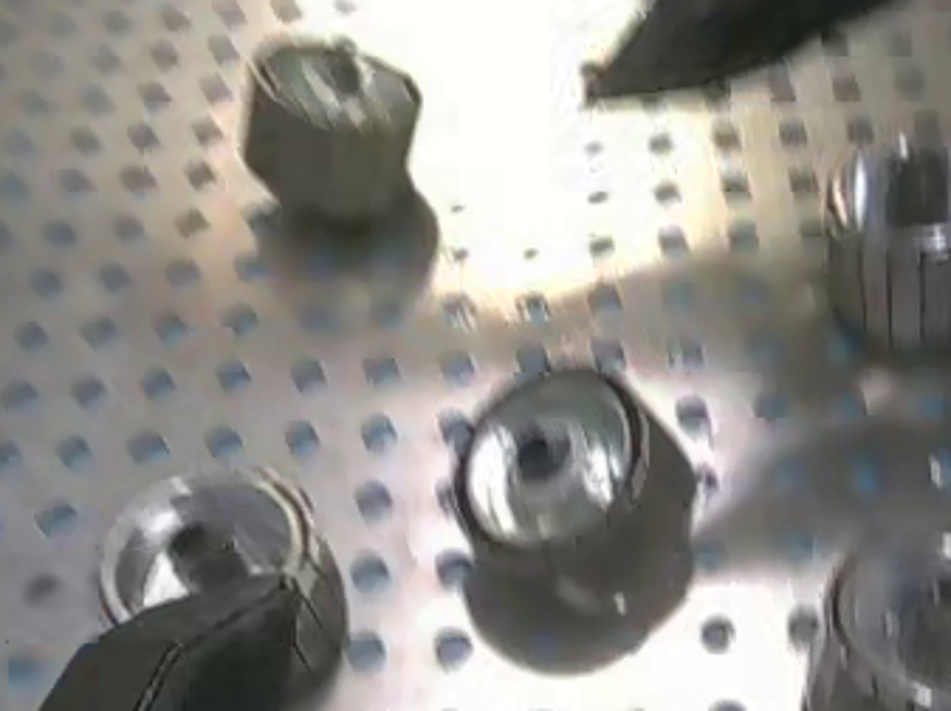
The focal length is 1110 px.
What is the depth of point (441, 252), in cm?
23.1
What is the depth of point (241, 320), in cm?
22.4
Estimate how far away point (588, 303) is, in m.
0.22
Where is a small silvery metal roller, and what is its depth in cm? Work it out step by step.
Pixel: (918, 213)
Endpoints: (918, 145), (918, 348)
Size in pixels = 348 − 145 = 203 px
Real size ≈ 3.8 cm
Depth = focal length × real size / size in pixels = 1110 × 3.8 / 203 = 20.8 cm
